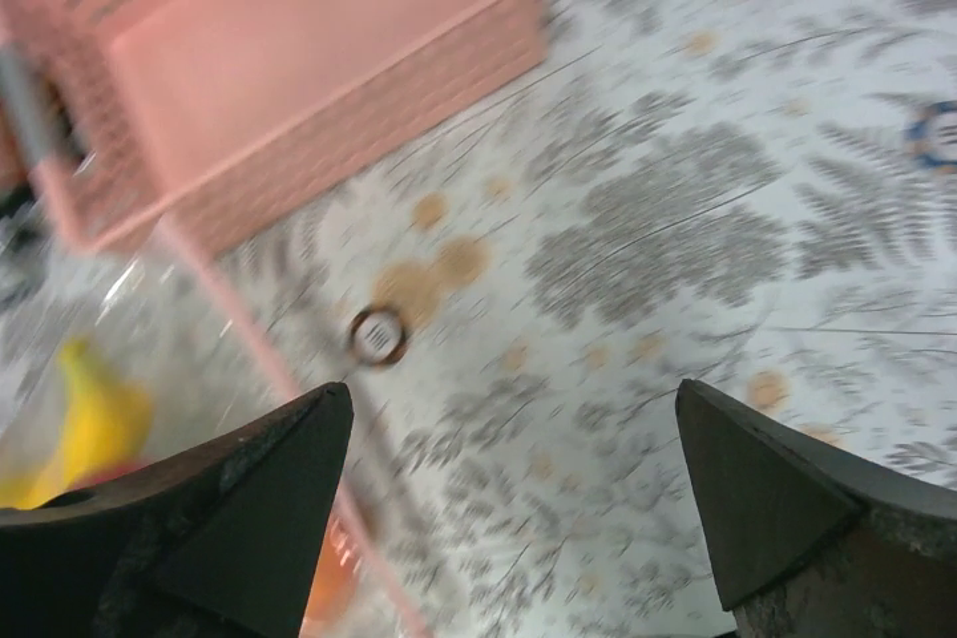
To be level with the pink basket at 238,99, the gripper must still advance 11 inches.
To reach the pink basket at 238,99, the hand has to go left.
